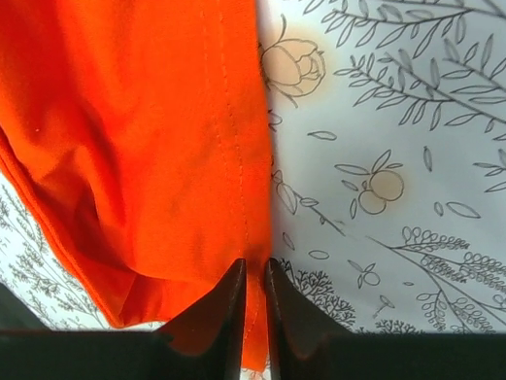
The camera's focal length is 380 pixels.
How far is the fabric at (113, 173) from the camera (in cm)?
13.7
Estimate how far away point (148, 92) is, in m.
0.127
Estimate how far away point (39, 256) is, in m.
0.236
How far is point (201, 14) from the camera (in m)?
0.106
